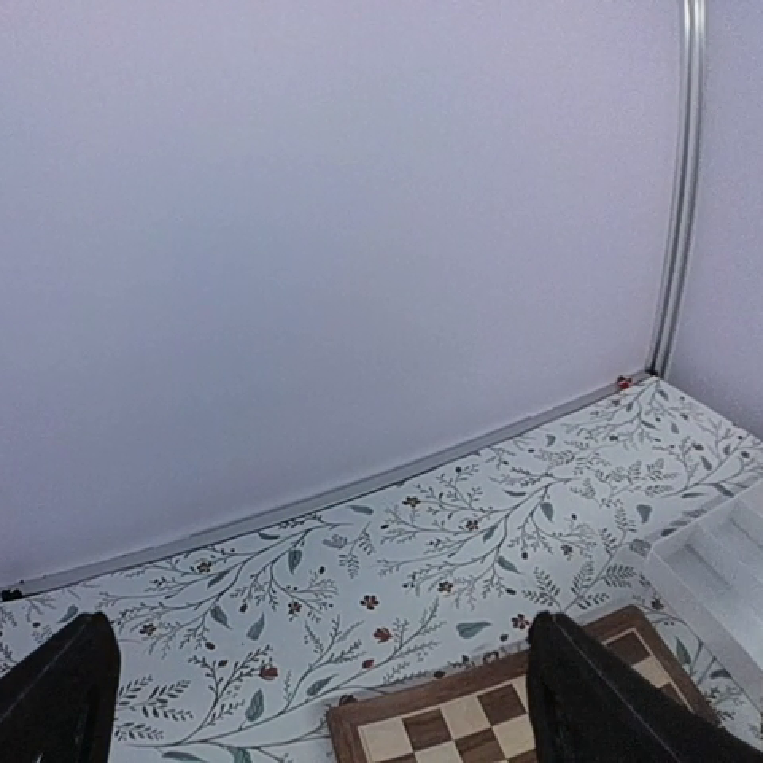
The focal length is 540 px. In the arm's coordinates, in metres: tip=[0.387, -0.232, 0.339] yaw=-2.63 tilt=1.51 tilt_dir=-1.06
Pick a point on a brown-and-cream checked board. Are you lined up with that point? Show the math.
Brown-and-cream checked board: pixel (468, 716)
Spot straight below the gripper: below the picture
Gap right in the picture ~ 0.093 m
Gap up in the picture ~ 0.118 m
Picture right, in the arm's axes = (cos(yaw), sin(yaw)) = (cos(-2.63), sin(-2.63)) = (-0.872, -0.490)
Picture up, in the arm's axes = (-sin(yaw), cos(yaw)) = (0.490, -0.872)
Move = gap right * picture right + gap up * picture up = 0.093 * (-0.872, -0.490) + 0.118 * (0.490, -0.872) = (-0.023, -0.148) m
Goal = tip + move = (0.387, -0.232) + (-0.023, -0.148) = (0.364, -0.380) m
Distance to move = sqrt((-0.023)**2 + (-0.148)**2) = 0.150 m
Lined up (within 0.02 m)? 0.150 >= 0.02, so no
